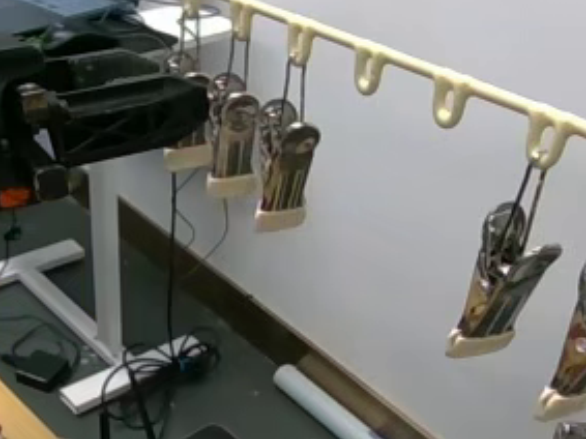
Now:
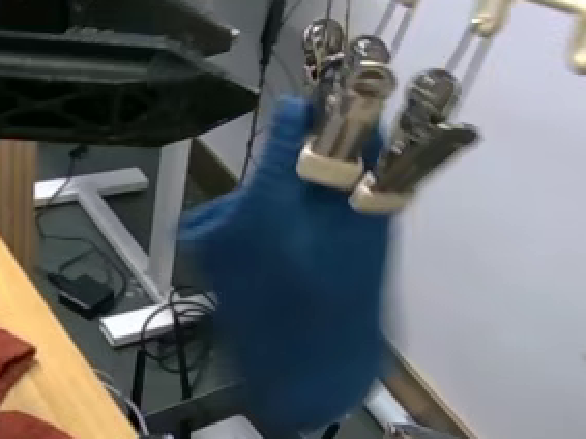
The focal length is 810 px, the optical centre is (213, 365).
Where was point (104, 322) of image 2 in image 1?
[63, 392]
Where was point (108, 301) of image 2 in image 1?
[64, 371]
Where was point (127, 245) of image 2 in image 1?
[74, 314]
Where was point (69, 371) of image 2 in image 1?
out of view
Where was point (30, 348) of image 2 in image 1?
out of view
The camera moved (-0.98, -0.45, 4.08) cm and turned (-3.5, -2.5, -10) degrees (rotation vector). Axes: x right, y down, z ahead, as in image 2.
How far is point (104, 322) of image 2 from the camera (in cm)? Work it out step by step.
Match in image 1: (63, 392)
Lens distortion: small
Corrected for the turn = (63, 392) rotated by (3.5, 2.5, 10) degrees = (101, 320)
Shift in x = 101 - 104 = -3 px, too small to triangulate
Depth ~ 133.2 cm
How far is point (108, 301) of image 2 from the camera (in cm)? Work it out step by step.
Match in image 1: (64, 371)
Lens distortion: small
Corrected for the turn = (64, 371) rotated by (3.5, 2.5, 10) degrees = (105, 299)
Shift in x = 105 - 108 = -3 px, too small to triangulate
Depth ~ 137.8 cm
